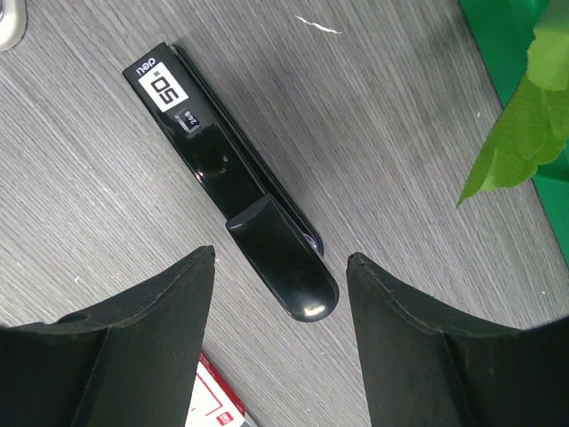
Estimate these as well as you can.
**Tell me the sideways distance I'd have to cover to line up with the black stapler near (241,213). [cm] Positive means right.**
-1.7

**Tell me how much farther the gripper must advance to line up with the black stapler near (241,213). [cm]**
1.7

